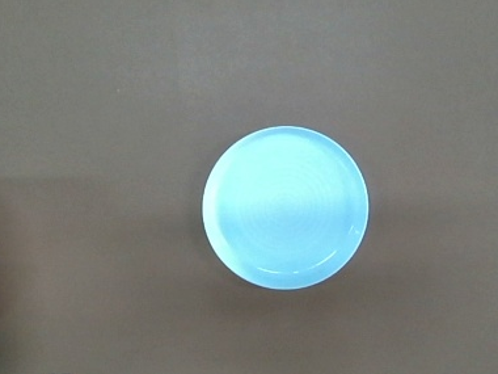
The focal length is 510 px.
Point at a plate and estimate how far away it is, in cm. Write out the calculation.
Position in the image: (285, 204)
Opposite edges: (202, 207), (367, 207)
Apparent span = 367 - 202 = 165 px
Physical span ≈ 18.6 cm
Depth = focal length * physical span / apparent span = 510 * 18.6 / 165 = 57.5 cm
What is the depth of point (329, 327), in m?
0.61
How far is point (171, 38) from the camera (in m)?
0.55
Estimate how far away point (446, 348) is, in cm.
61.3
